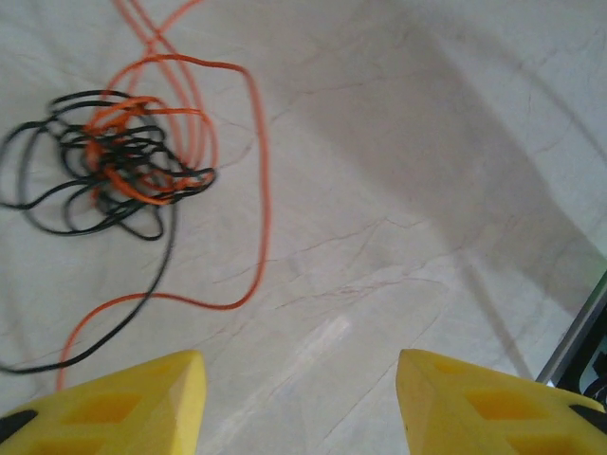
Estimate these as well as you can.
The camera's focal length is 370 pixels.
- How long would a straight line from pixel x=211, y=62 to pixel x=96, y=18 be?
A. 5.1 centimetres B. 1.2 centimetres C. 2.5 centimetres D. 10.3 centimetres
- A
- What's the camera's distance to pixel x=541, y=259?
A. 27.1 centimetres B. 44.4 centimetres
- A
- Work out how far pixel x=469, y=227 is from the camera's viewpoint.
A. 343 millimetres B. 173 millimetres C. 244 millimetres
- C
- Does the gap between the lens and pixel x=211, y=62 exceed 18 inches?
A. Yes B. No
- B
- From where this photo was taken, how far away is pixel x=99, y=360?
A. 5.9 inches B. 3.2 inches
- A
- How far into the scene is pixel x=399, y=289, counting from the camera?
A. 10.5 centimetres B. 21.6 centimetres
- B
